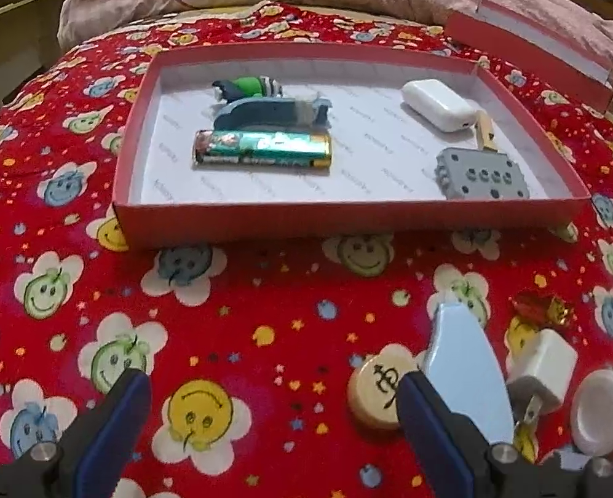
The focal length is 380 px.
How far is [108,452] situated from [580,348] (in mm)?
225

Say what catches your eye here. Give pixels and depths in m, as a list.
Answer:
- grey block [481,172]: 0.217 m
- white case [435,104]: 0.252 m
- red tray [348,218]: 0.173 m
- wooden chess disc [379,391]: 0.135 m
- green battery [261,148]: 0.208 m

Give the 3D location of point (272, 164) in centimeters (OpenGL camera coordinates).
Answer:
(-2.0, 4.9, -21.5)

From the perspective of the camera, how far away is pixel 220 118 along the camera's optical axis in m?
0.216

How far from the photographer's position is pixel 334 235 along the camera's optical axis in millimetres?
188

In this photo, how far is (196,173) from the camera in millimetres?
207

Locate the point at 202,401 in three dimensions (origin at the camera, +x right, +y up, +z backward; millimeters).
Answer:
(-40, -60, -136)

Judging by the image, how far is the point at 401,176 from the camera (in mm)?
222

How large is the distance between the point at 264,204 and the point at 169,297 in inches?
2.36

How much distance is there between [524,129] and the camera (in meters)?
0.255

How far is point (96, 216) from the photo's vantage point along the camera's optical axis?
0.183m

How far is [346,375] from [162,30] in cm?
52.9

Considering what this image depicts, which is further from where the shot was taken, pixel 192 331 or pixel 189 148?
pixel 189 148

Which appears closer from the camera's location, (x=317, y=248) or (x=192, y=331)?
(x=192, y=331)

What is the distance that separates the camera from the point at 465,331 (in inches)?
5.99

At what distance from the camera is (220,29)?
16.75 inches

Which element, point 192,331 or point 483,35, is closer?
point 192,331

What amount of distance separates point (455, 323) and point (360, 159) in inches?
4.64
